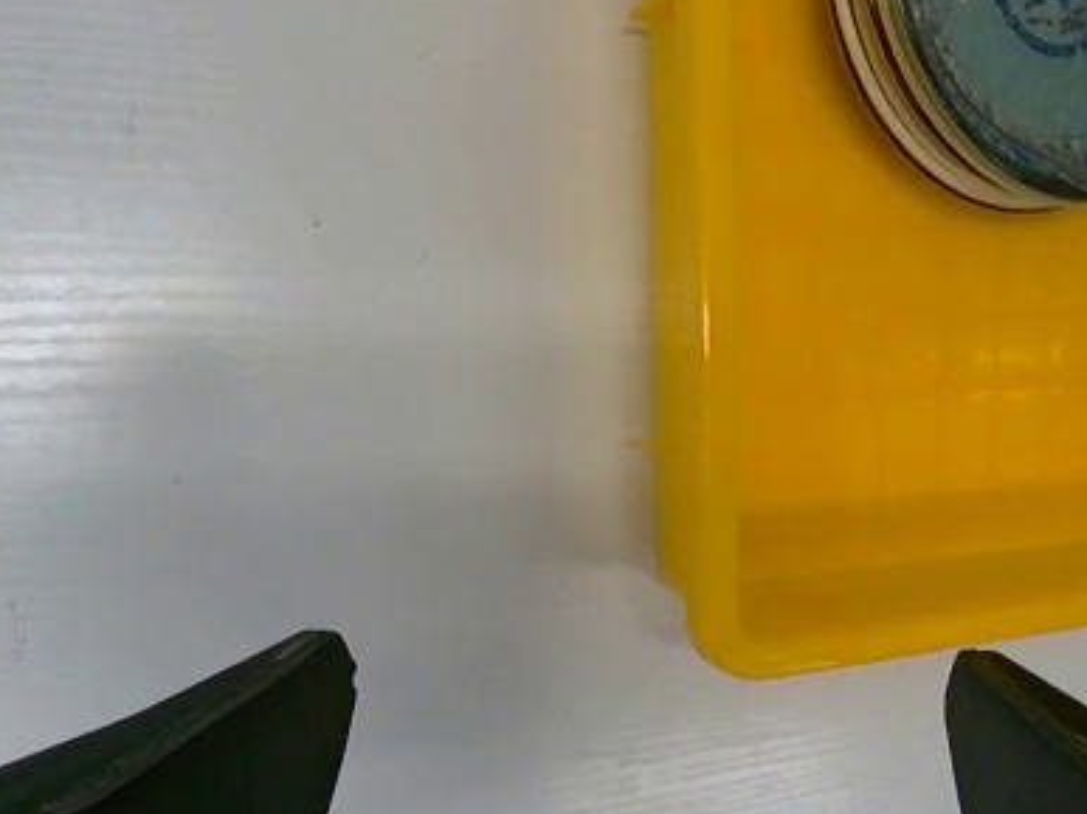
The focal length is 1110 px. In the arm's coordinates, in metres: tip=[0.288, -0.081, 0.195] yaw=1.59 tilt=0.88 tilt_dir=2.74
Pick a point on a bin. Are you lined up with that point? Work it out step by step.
Bin: pixel (970, 446)
Spot straight below the gripper: (382, 538)
Gap right in the image ≈ 0.208 m
Gap up in the image ≈ 0.026 m
Image right, in the arm's axes = (cos(yaw), sin(yaw)) = (cos(1.59), sin(1.59)) = (-0.019, 1.000)
Image up, in the arm's axes = (-sin(yaw), cos(yaw)) = (-1.000, -0.019)
Move = gap right × image right + gap up × image up = 0.208 × (-0.019, 1.000) + 0.026 × (-1.000, -0.019) = (-0.030, 0.208) m
Target = tip + move = (0.288, -0.081) + (-0.030, 0.208) = (0.258, 0.127) m
Distance to move = √((-0.030)² + 0.208²) = 0.210 m
Lined up (within 0.02 m)? 0.210 ≥ 0.02, so no
